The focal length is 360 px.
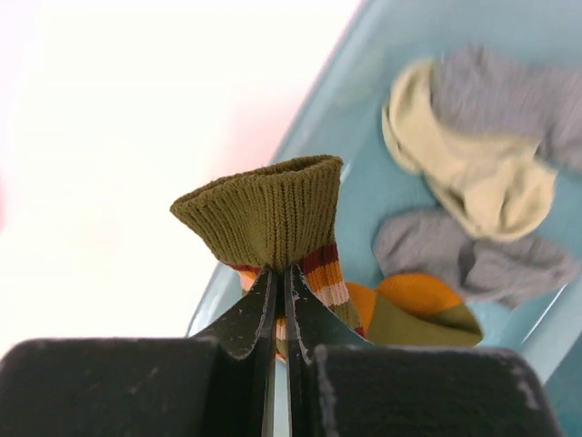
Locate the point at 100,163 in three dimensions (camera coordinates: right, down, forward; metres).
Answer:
(-0.185, -0.056, 0.345)

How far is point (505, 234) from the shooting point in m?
0.246

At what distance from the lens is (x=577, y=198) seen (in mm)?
260

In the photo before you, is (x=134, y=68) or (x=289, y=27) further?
(x=134, y=68)

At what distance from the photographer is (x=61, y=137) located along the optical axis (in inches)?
13.86

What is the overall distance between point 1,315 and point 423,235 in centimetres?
43.7

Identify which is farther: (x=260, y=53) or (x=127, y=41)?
(x=127, y=41)

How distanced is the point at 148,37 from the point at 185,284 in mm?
231

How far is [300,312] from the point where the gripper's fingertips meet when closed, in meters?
0.058

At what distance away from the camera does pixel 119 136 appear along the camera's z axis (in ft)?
1.111

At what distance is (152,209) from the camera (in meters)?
0.336

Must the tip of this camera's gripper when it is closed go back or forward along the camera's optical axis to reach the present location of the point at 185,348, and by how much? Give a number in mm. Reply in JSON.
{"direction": "back", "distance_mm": 116}

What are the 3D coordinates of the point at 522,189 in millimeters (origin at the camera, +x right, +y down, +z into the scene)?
(157, -21, 239)

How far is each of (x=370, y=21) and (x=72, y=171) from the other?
0.308m

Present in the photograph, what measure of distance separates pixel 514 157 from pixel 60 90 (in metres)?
0.405

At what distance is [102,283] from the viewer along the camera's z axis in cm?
35.2

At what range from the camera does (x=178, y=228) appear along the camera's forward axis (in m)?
0.331

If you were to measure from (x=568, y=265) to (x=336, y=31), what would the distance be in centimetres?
24.4

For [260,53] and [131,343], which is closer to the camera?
[131,343]

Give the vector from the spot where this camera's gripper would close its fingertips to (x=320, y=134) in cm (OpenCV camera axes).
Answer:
(2.3, -7.7, 8.2)

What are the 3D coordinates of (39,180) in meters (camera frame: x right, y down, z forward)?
(-0.257, -0.042, 0.360)

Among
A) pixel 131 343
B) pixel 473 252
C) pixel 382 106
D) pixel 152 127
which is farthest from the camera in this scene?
pixel 152 127

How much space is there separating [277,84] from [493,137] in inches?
6.85

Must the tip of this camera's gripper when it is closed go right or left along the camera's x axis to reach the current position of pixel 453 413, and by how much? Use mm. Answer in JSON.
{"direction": "right", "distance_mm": 17}

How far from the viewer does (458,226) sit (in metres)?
0.261

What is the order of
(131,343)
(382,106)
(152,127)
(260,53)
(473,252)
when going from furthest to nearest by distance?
(152,127) > (260,53) > (382,106) > (473,252) > (131,343)

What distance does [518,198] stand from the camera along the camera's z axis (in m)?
0.240
